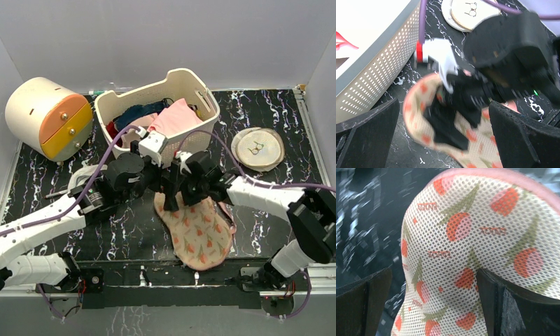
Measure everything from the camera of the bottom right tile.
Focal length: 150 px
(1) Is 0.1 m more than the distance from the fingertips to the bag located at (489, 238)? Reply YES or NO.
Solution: YES
